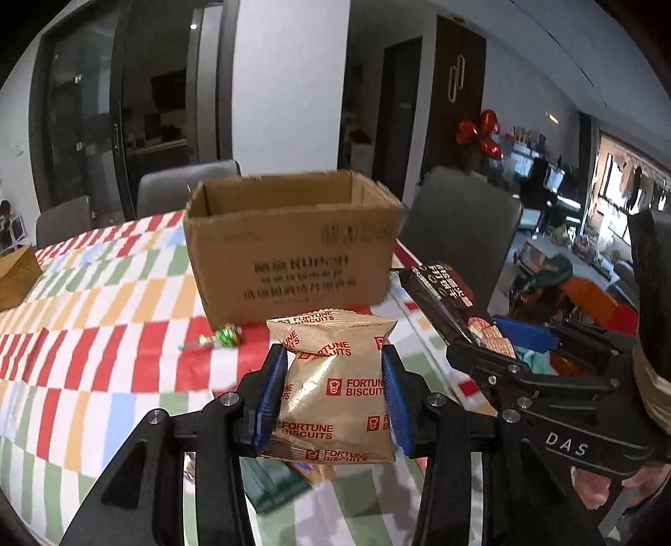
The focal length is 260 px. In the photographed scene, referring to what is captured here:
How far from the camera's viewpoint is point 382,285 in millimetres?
326

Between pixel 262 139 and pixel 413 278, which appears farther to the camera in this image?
pixel 262 139

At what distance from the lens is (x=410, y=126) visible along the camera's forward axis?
7.641 ft

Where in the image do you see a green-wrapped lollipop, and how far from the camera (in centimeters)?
[222, 338], 26.8 centimeters

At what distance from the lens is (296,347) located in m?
0.104

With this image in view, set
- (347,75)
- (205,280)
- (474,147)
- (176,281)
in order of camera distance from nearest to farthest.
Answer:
1. (205,280)
2. (176,281)
3. (474,147)
4. (347,75)

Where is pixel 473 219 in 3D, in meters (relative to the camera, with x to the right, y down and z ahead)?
(0.411, -0.194, 0.654)

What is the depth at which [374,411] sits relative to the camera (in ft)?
0.297

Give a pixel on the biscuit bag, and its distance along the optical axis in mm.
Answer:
(336, 378), 92 mm

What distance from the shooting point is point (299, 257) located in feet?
0.856

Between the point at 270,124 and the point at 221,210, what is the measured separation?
110.0cm

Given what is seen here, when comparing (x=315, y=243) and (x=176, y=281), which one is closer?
(x=315, y=243)

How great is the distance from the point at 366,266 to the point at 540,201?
3.692 m

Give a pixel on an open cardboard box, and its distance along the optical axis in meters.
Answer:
(289, 248), 0.251 meters

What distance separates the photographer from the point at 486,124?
192.2 cm

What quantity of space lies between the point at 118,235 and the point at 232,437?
71.4 cm

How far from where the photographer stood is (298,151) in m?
1.275

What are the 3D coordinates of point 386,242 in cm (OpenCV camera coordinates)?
(5.9, -4.8, 28.0)

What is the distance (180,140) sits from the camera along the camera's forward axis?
95.91 inches

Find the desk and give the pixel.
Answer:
(105, 319)

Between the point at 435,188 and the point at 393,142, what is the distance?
2519mm
